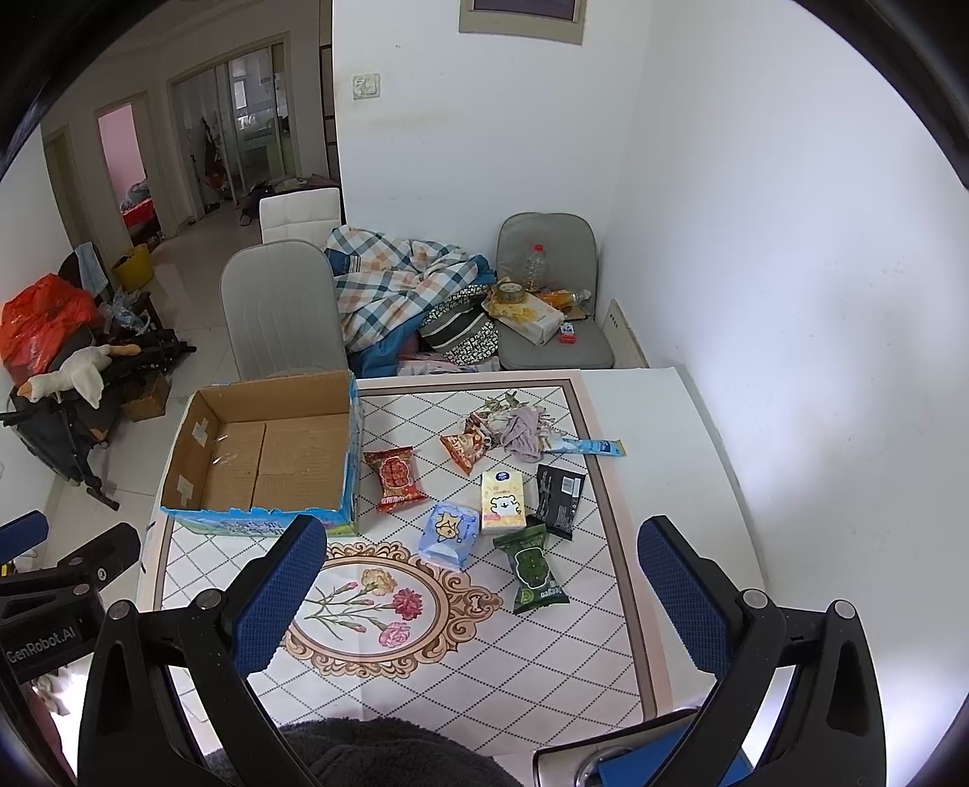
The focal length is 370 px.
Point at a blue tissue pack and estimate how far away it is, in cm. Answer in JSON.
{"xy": [447, 536], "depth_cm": 51.1}
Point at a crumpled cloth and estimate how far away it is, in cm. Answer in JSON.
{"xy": [524, 433], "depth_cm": 62.3}
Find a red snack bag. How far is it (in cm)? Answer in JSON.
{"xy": [395, 479], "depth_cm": 56.0}
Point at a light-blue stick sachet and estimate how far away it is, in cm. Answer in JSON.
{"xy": [585, 447], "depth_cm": 62.4}
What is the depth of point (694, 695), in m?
0.368
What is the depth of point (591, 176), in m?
1.054
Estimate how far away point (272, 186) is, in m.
2.932
